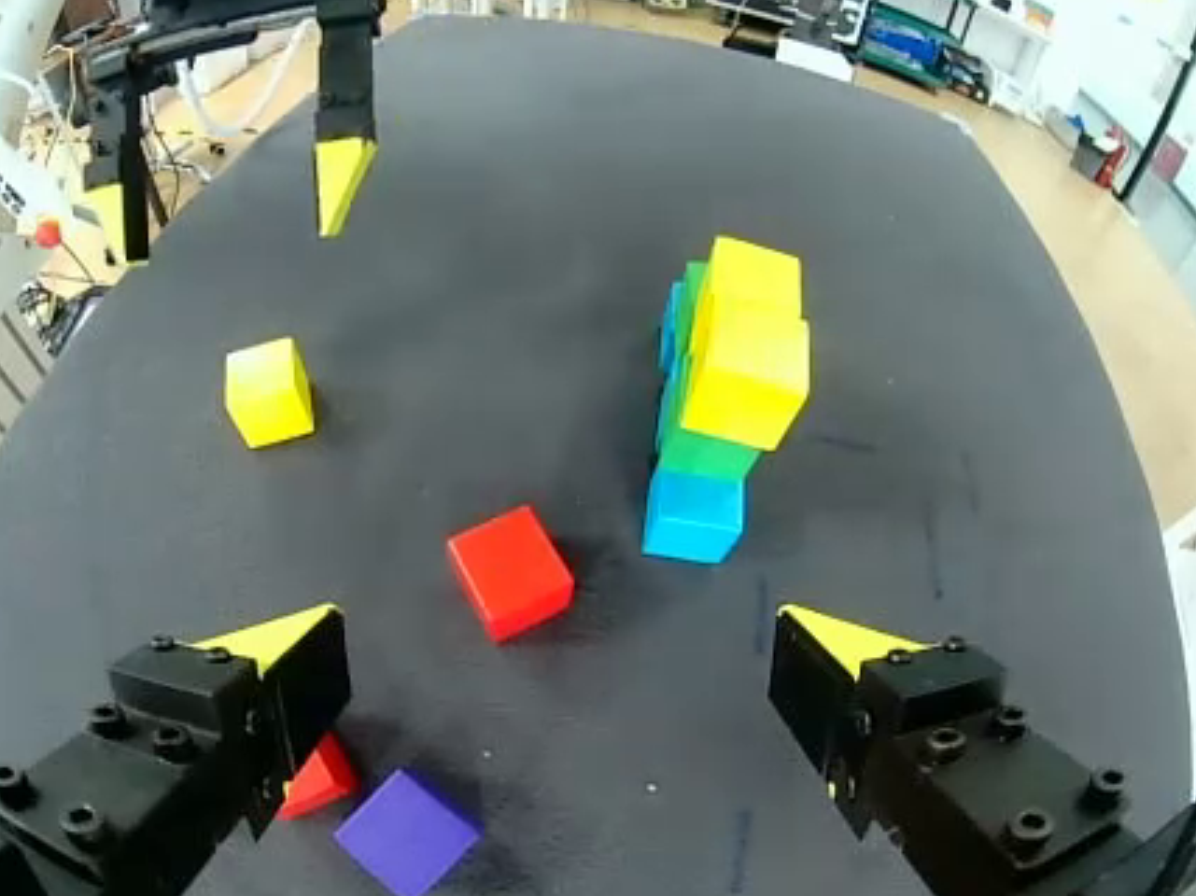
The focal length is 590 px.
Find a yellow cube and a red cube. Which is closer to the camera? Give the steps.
Yellow cube: pixel (267, 379), depth ≈ 21.1 cm
Red cube: pixel (516, 581), depth ≈ 17.4 cm
Comparison: 17.4 < 21.1
Closer to the camera: red cube
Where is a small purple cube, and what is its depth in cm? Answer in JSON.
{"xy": [404, 835], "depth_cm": 12.3}
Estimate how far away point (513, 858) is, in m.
0.14
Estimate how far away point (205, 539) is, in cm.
19.9
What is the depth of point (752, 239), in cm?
33.7
